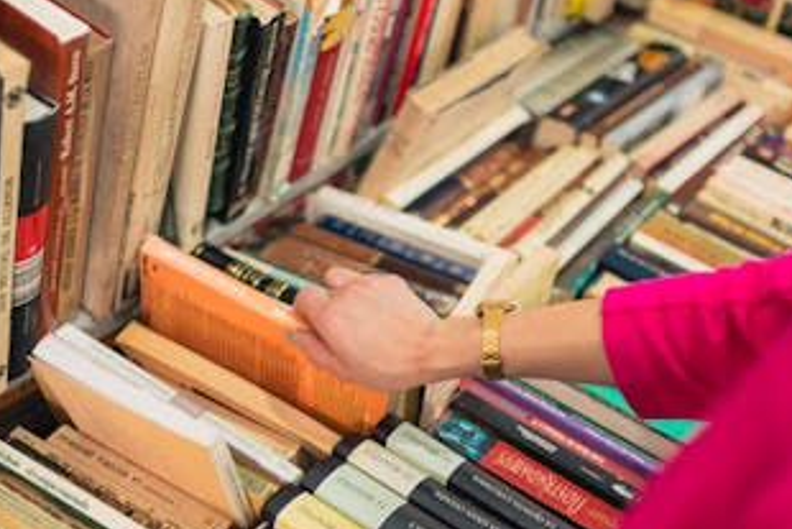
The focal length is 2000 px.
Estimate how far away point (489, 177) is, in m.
1.591
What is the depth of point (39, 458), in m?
1.282
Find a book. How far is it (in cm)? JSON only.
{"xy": [1, 218], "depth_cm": 119.7}
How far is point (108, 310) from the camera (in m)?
1.367
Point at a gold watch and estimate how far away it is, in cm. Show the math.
Pixel: (491, 336)
Endpoints: (489, 379), (494, 302)
Span in the image = √((494 − 489)² + (379 − 302)²) = 77 px
Physical span ≈ 4.9 cm
Distance from the camera = focal length × physical span / span in the image = 2000 × 4.9 / 77 = 127.3 cm
